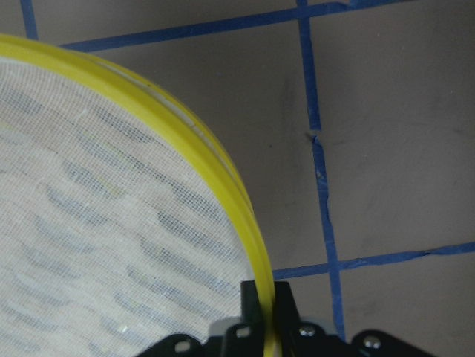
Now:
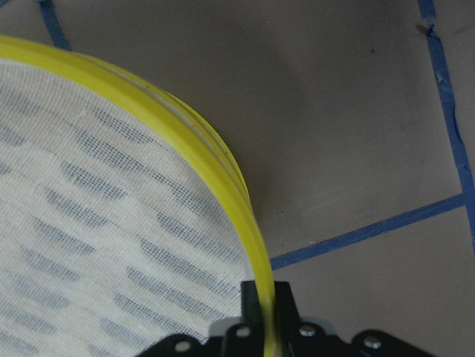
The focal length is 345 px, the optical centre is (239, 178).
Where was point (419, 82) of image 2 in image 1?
[303, 175]
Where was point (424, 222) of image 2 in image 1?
[295, 280]
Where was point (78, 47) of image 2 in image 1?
hidden
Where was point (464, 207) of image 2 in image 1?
[328, 273]
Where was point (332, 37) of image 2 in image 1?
[242, 131]
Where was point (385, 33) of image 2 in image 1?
[281, 135]
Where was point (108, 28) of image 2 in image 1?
hidden
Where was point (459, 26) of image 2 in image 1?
[338, 140]
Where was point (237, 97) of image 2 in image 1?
hidden
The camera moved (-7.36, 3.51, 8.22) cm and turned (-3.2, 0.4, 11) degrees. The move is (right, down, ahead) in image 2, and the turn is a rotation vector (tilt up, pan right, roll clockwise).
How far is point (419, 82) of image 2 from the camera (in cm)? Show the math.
In image 1: (303, 175)
Lens distortion: small
With the camera's turn undone = (303, 175) rotated by (3.2, -0.4, -11) degrees = (297, 144)
Parallax in x = 297 - 419 = -122 px
Pixels from centre = 297 - 239 = 58 px
Depth = (focal length * move right - pixels from centre * move ahead) / parallax = (345 * (-7.36) - 58 * 8.22) / (-122) = (-2539.2 - 476.76) / (-122) = -3015.96 / (-122) = 24.7 cm
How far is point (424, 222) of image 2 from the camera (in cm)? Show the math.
In image 1: (295, 280)
Lens distortion: small
With the camera's turn undone = (295, 280) rotated by (3.2, -0.4, -11) degrees = (308, 247)
Parallax in x = 308 - 424 = -116 px
Pixels from centre = 308 - 239 = 69 px
Depth = (focal length * move right - pixels from centre * move ahead) / parallax = (345 * (-7.36) - 69 * 8.22) / (-116) = (-2539.2 - 567.18) / (-116) = -3106.38 / (-116) = 26.8 cm
